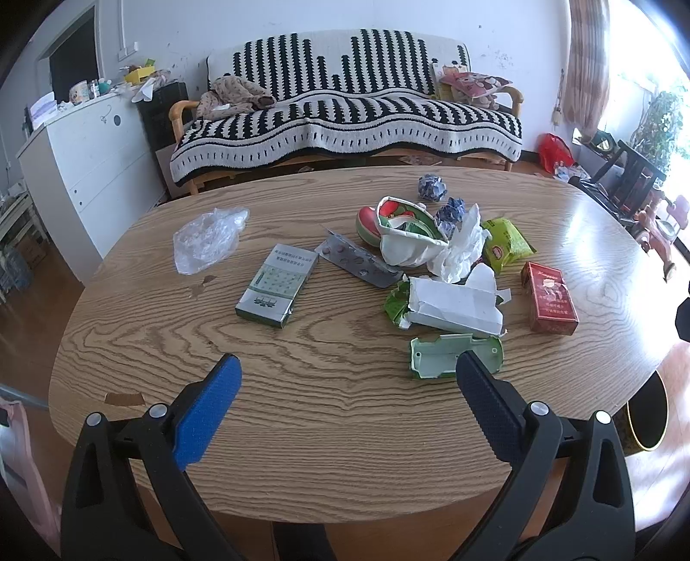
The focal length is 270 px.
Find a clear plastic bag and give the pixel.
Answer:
[207, 237]

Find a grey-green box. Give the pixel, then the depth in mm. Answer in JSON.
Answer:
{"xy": [278, 291], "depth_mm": 272}

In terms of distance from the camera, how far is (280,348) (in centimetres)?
23.9

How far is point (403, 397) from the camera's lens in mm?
202

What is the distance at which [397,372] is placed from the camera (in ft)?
0.717

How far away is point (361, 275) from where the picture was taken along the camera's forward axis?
0.298 metres

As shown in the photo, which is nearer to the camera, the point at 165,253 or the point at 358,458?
the point at 358,458

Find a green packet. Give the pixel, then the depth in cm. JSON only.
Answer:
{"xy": [507, 244], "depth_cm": 28.1}

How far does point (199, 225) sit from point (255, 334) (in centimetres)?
19.4

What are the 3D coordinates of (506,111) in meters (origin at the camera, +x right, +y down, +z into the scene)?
(0.862, -0.905, 1.021)

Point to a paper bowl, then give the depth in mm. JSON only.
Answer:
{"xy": [406, 233], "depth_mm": 239}

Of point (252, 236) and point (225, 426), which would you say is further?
point (252, 236)

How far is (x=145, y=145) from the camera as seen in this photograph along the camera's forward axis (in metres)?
1.151

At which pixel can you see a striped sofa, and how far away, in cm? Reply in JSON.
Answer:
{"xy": [345, 112], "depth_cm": 92.5}

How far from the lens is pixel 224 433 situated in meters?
0.180

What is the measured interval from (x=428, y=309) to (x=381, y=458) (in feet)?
0.430

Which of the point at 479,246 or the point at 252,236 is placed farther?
the point at 252,236

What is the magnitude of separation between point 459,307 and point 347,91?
147.5 centimetres

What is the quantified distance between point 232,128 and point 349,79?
0.763 m

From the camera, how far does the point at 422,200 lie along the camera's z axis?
41.5 centimetres

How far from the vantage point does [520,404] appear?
2.62 inches

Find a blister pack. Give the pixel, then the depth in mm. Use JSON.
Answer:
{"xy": [358, 263], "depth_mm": 310}

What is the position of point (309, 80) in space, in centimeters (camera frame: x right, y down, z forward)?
(-20.8, -111.7, 117.7)
